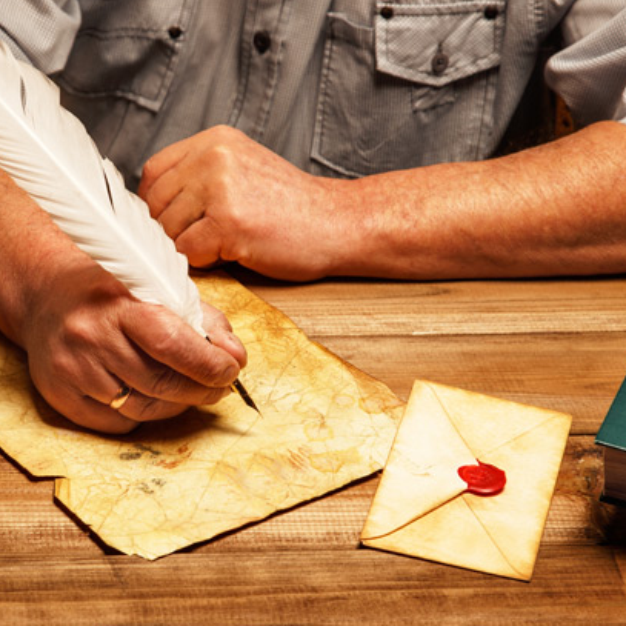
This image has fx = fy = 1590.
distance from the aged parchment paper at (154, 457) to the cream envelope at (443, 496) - 18.8 centimeters
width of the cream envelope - 13.0 centimeters
